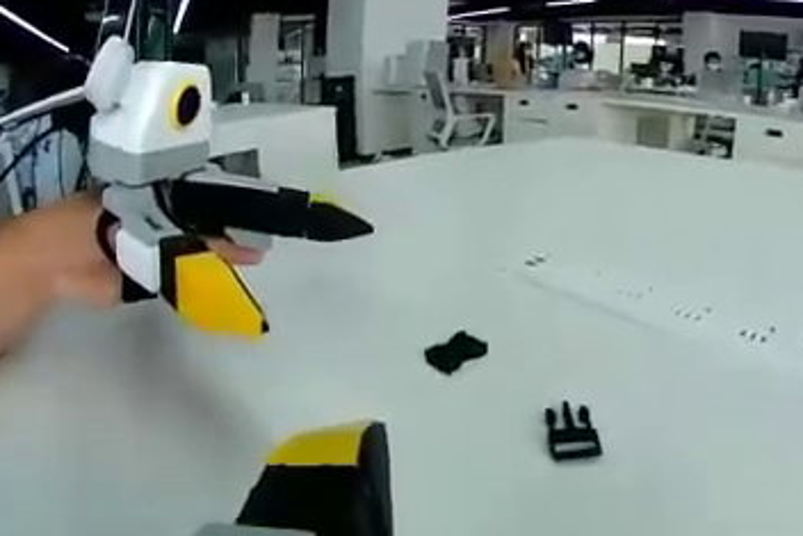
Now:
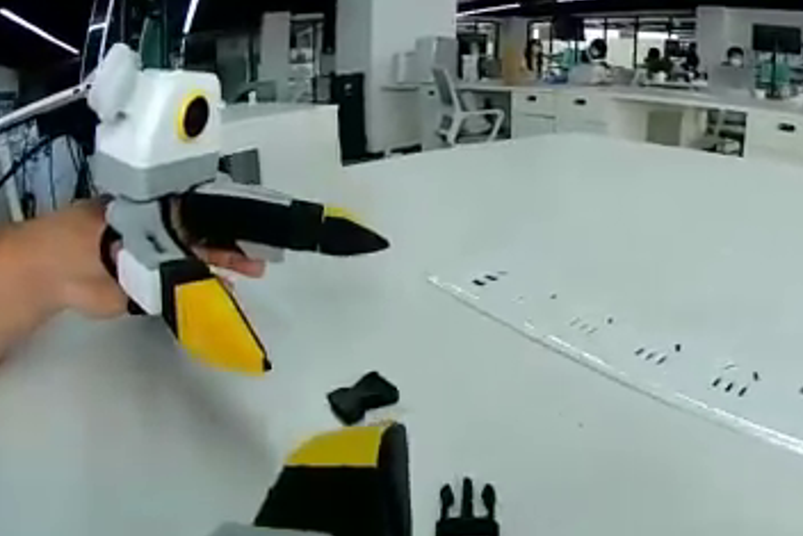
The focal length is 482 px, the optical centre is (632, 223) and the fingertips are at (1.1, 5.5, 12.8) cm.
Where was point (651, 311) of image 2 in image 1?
[680, 284]
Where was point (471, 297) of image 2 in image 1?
[528, 274]
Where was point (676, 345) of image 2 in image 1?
[706, 308]
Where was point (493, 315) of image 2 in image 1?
[550, 289]
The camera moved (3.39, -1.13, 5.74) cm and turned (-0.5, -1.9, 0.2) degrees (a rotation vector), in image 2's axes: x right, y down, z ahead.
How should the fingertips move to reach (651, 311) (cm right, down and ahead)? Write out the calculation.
In image 1: (680, 284)
Lens distortion: small
With the camera's turn undone = (680, 284) rotated by (0.5, 1.9, -0.2) degrees = (696, 280)
Disparity in x = 696 - 651 = 45 px
Pixels from centre = 696 - 632 = 64 px
Depth = (focal length * move right - pixels from centre * move ahead) / disparity = (482 * 3.39 - 64 * 5.74) / 45 = (1633.98 - 367.36) / 45 = 1266.62 / 45 = 28.1 cm
Right of the camera = (x - centre x) * depth / focal length = (651 - 632) * 28.1 / 482 = 1.1 cm
Down from the camera = (y - centre y) * depth / focal length = (311 - 223) * 28.1 / 482 = 5.1 cm
Offset = (right, down, depth) - fingertips = (1.1, 5.1, 28.1) - (1.1, 5.5, 12.8) = (0.0, -0.4, 15.3) cm
Would closing now pinch that exact spot? no
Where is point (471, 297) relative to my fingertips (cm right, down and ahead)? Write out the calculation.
In image 1: (528, 274)
Lens distortion: too large to triangulate
Depth by eye ~ 27.8 cm
Right of the camera ~ -9.8 cm
Down from the camera ~ 4.5 cm
Offset = (right, down, depth) - fingertips = (-9.8, 4.5, 27.8) - (1.1, 5.5, 12.8) = (-10.9, -1.0, 15.0) cm
Would closing now pinch that exact spot? no
